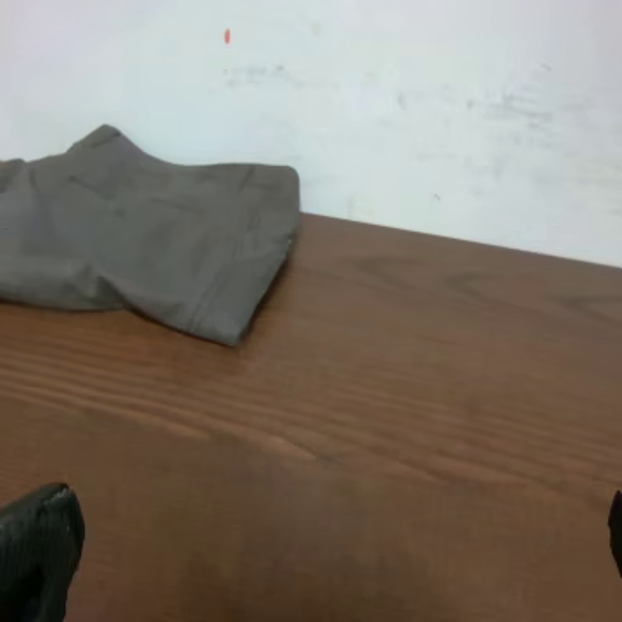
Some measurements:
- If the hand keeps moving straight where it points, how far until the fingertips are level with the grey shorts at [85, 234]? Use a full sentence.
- Ignoring sideways offset, the grey shorts at [85, 234] is ahead of the fingertips along the approach axis by 14.4 inches.
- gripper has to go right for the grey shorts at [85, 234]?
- no
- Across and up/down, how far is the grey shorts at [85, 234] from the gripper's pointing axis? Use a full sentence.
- The alignment correction needed for the grey shorts at [85, 234] in the tool frame is 8.4 inches to the left and 2.8 inches down.
